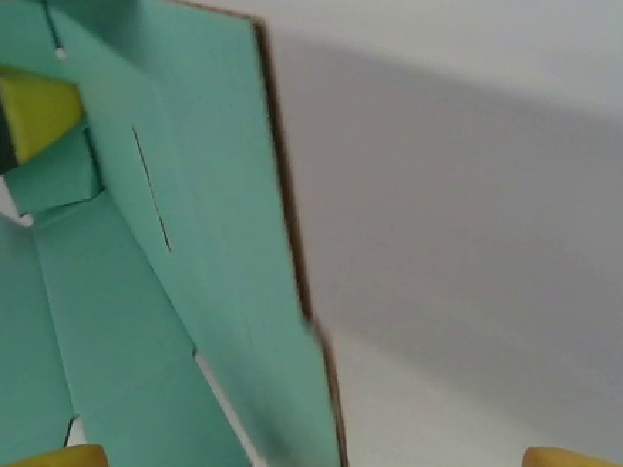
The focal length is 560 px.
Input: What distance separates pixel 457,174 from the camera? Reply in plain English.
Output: I'd say 32.3cm.
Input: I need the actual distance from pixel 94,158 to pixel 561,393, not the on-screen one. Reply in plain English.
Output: Straight line: 24.2cm.
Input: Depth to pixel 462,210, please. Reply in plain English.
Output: 30.9cm, roughly.
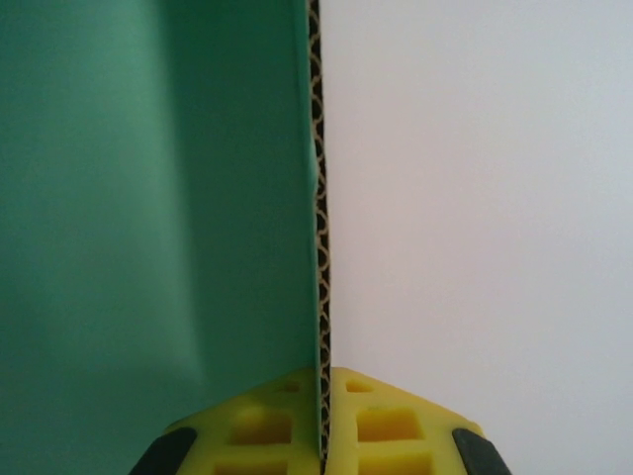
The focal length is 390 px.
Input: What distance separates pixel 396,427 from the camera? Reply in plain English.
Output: I'd say 7.1cm.
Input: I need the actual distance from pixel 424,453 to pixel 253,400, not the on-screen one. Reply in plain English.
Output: Straight line: 3.2cm.
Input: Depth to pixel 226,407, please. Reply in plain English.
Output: 7.0cm, roughly.
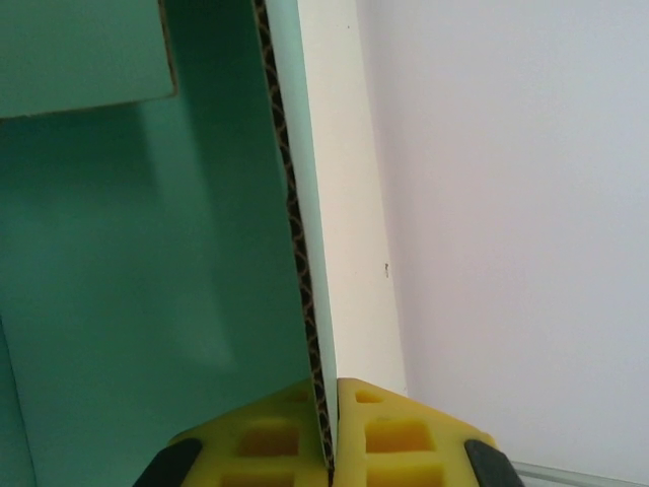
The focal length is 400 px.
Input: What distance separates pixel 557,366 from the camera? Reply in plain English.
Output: I'd say 52.1cm.
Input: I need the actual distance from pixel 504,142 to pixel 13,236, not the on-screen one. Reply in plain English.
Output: Straight line: 45.7cm.
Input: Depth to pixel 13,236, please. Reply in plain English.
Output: 12.1cm, roughly.
